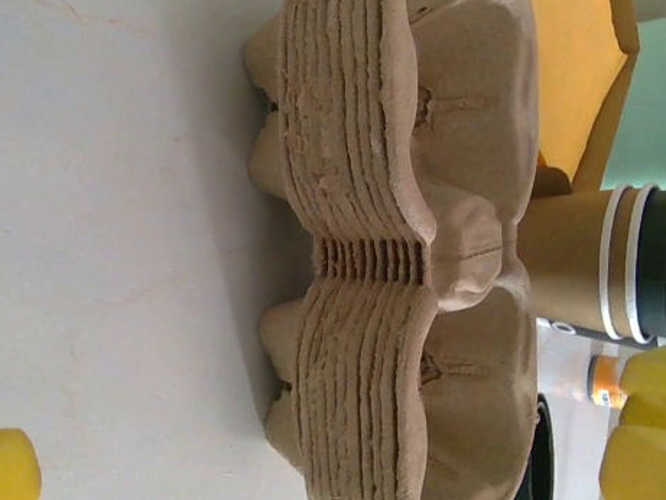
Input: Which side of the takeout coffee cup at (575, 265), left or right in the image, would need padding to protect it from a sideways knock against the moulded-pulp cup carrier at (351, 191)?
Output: left
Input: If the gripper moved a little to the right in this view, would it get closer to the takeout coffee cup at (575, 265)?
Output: yes
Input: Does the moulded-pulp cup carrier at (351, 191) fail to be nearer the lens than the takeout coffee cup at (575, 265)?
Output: no
